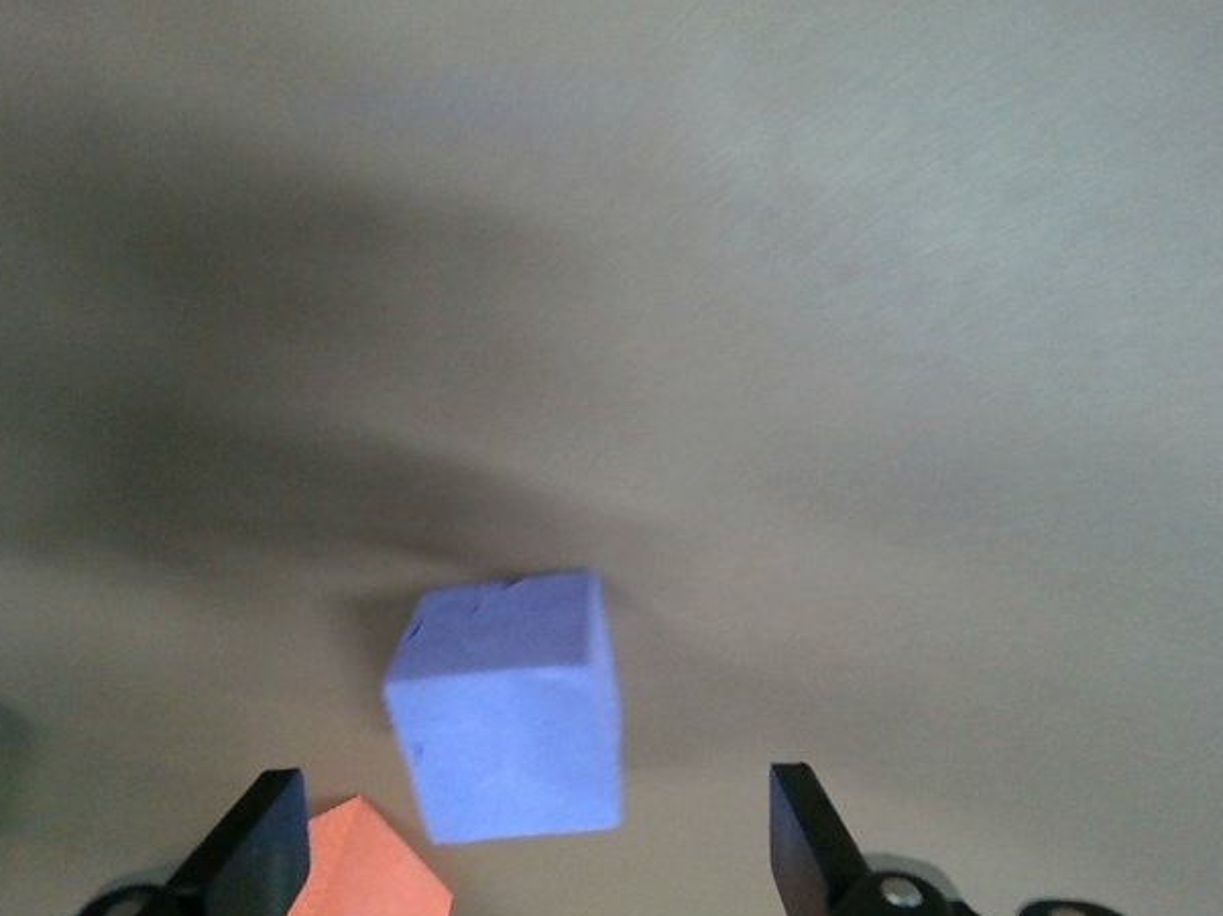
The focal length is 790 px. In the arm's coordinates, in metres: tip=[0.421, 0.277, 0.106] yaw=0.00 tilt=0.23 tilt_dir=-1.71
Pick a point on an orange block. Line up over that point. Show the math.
Orange block: pixel (369, 914)
Where the gripper would land: (568, 554)
Gap right in the picture: about -0.071 m
Gap up in the picture: about -0.126 m
Picture right, in the arm's axes = (cos(yaw), sin(yaw)) = (cos(0.00), sin(0.00)) = (1.000, 0.000)
Picture up, in the arm's axes = (-sin(yaw), cos(yaw)) = (0.000, 1.000)
Move = gap right * picture right + gap up * picture up = -0.071 * (1.000, 0.000) + (-0.126) * (0.000, 1.000) = (-0.071, -0.126) m
Target = tip + move = (0.421, 0.277) + (-0.071, -0.126) = (0.350, 0.151) m
Distance to move = sqrt((-0.071)^2 + (-0.126)^2) = 0.145 m
Lined up to begin with (within 0.02 m)? 0.145 >= 0.02, so no
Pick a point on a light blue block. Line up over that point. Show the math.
Light blue block: pixel (499, 684)
Where the gripper would land: (568, 554)
Gap right in the picture: about -0.016 m
Gap up in the picture: about -0.014 m
Picture right, in the arm's axes = (cos(yaw), sin(yaw)) = (cos(0.00), sin(0.00)) = (1.000, 0.000)
Picture up, in the arm's axes = (-sin(yaw), cos(yaw)) = (0.000, 1.000)
Move = gap right * picture right + gap up * picture up = -0.016 * (1.000, 0.000) + (-0.014) * (0.000, 1.000) = (-0.016, -0.014) m
Target = tip + move = (0.421, 0.277) + (-0.016, -0.014) = (0.405, 0.263) m
Distance to move = sqrt((-0.016)^2 + (-0.014)^2) = 0.021 m
Lined up to begin with (within 0.02 m)? 0.021 >= 0.02, so no
